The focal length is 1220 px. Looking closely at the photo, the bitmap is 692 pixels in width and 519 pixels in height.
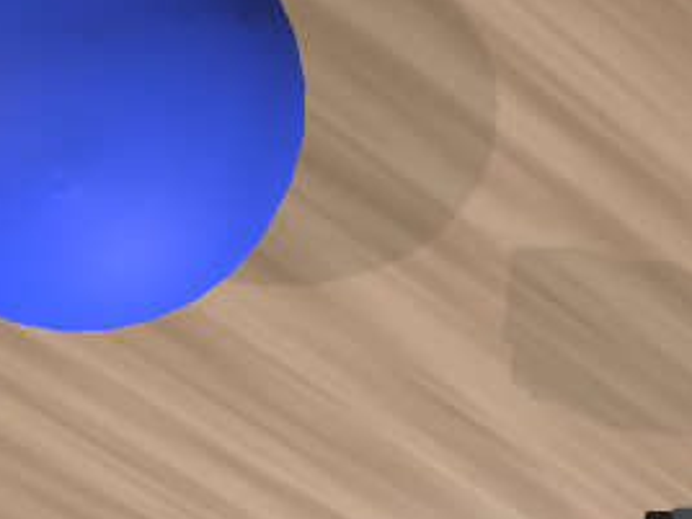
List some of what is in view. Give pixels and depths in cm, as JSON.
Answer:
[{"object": "ball", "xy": [73, 96], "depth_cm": 14.6}]

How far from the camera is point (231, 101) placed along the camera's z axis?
0.16 m

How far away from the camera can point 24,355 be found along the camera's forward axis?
0.752 feet

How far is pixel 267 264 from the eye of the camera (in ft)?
0.75

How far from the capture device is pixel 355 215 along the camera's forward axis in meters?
0.23
